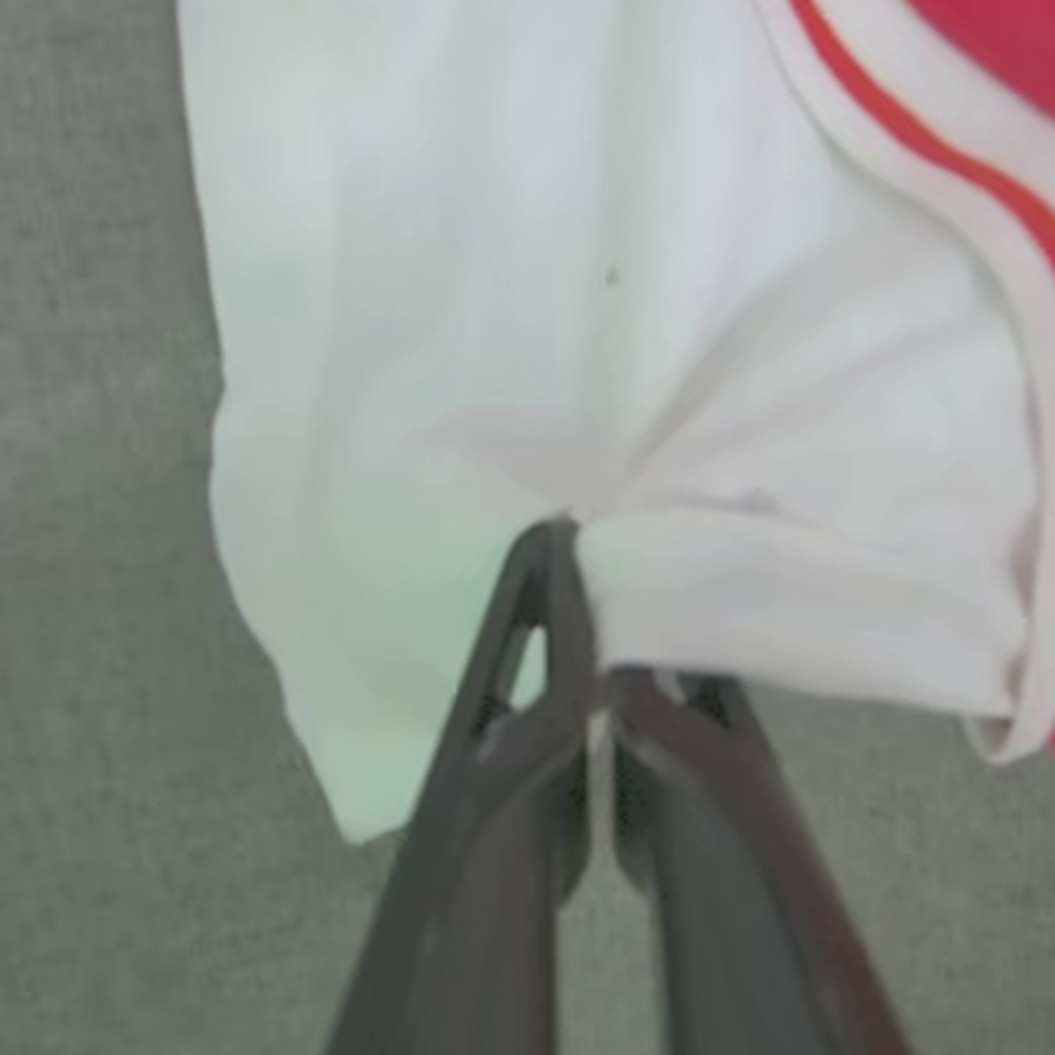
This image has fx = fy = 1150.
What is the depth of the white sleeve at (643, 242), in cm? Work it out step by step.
Real size ≈ 9.8 cm
Edge pixels: (218, 328), (888, 193)
Size in pixels = √((888 - 218)² + (328 - 193)²) = 683 px
Depth = focal length · real size / size in pixels = 1150 · 9.8 / 683 = 16.5 cm
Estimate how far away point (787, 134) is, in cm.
16.4
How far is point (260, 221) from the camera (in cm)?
16.5
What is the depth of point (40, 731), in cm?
16.6
